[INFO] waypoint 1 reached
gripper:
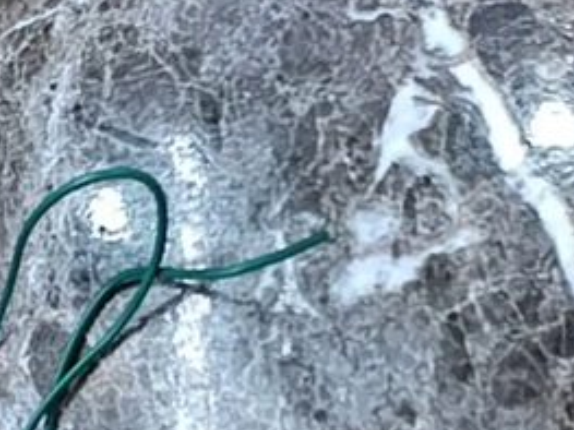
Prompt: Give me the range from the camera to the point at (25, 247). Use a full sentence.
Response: In camera coordinates, the point at (25, 247) has a depth of 16 cm.

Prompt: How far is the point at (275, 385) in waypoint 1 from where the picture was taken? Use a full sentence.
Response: Looking through the camera, the point at (275, 385) in waypoint 1 is about 13 cm away.

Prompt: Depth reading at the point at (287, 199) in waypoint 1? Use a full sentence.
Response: The depth of the point at (287, 199) in waypoint 1 is 14 cm.

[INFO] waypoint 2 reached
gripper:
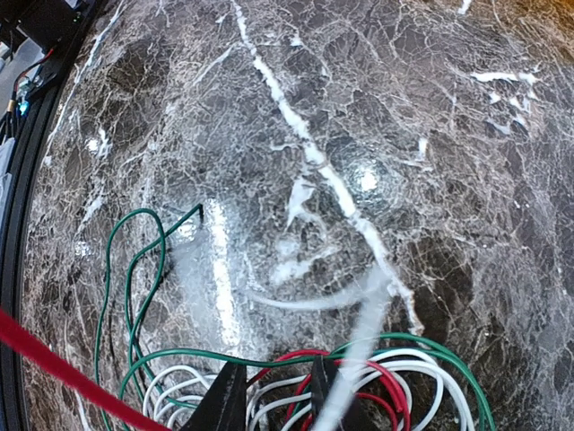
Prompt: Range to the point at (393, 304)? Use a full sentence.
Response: In this image, the depth of the point at (393, 304) is roughly 10 cm.

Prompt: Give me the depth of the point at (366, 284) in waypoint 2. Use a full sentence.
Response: From where the picture was taken, the point at (366, 284) in waypoint 2 is about 10 cm away.

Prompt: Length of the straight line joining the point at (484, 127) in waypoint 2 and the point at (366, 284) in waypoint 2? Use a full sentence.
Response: A string stretched from the point at (484, 127) in waypoint 2 to the point at (366, 284) in waypoint 2 would measure 9 cm.

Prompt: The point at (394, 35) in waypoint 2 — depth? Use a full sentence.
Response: The depth at the point at (394, 35) in waypoint 2 is 14 cm.

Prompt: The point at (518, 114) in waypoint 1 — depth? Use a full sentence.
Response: From the lens, the point at (518, 114) in waypoint 1 is about 13 cm away.

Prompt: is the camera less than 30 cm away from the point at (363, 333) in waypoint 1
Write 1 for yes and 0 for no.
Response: 1

